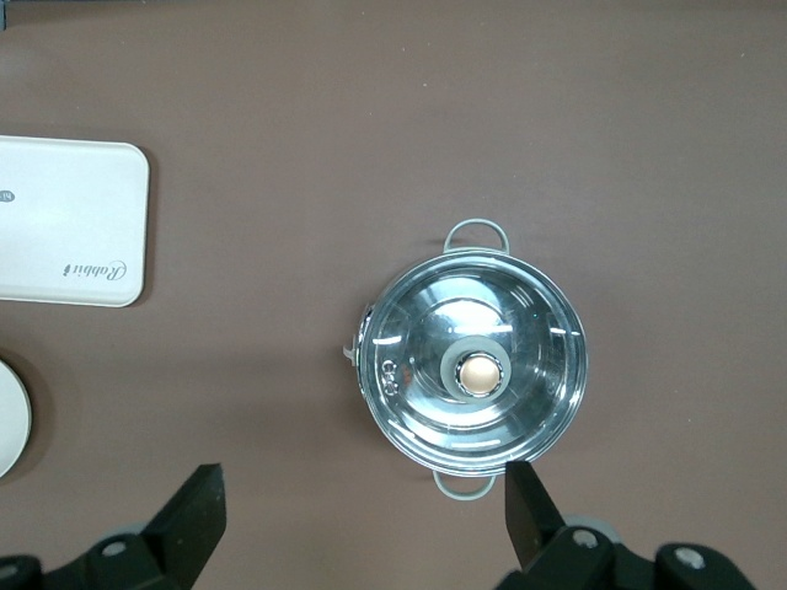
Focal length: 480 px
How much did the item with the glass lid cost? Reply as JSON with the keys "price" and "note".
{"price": null, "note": "The photo doesn't show what it cost, so I can't tell."}
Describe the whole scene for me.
A pot with a clear glass lid and two loop handles sits on a plain brown surface, seen from above. A white rounded rectangular object with upside-down lettering and part of a round white object are at the left edge. The black fingers of a gripper reach in from the bottom.
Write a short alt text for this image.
Lidded pot on a brown surface, near gripper fingers
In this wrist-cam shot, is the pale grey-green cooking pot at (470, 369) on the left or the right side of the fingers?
Horizontally, the pale grey-green cooking pot at (470, 369) is offset from the gripper to the right.
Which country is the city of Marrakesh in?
Morocco
